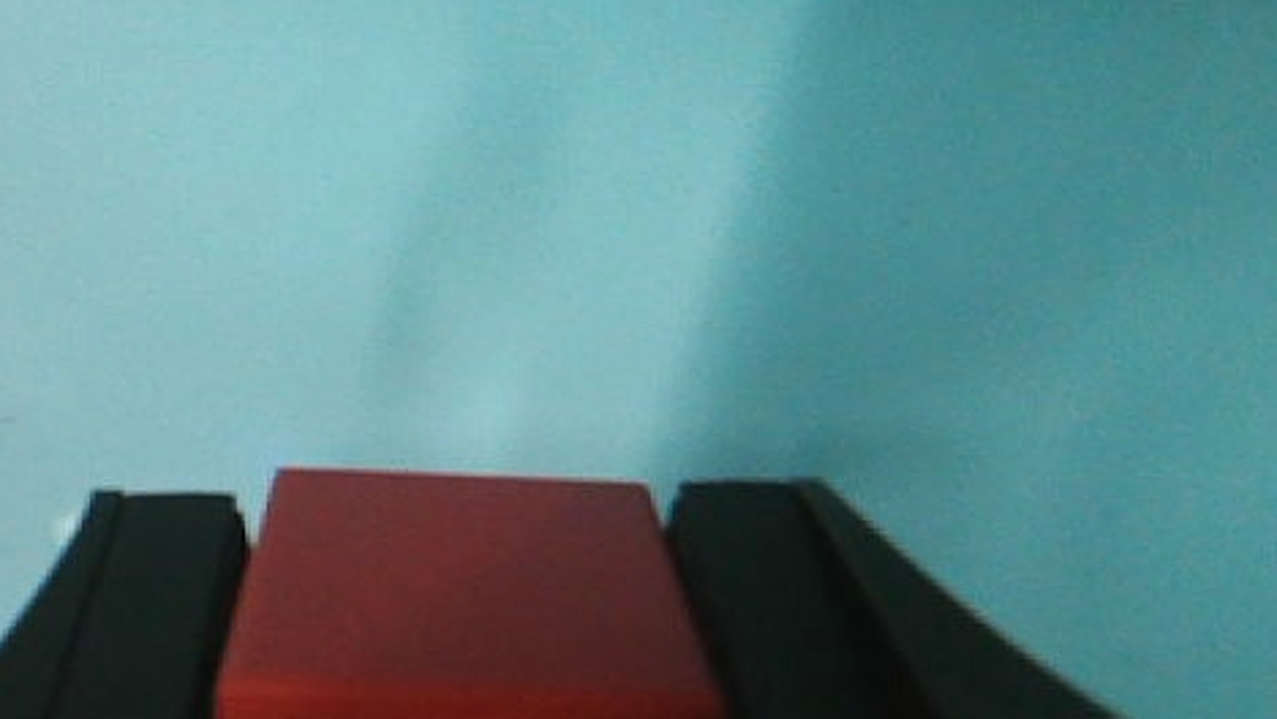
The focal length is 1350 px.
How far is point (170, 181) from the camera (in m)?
0.15
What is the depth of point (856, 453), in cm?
16.0
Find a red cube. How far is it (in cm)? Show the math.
Position in the image: (472, 709)
Edges: (219, 691), (717, 691)
Apparent span = 717 - 219 = 498 px
Real span ≈ 3.3 cm
Distance from the camera = focal length × real span / apparent span = 1350 × 3.3 / 498 = 8.9 cm
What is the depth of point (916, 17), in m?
0.15
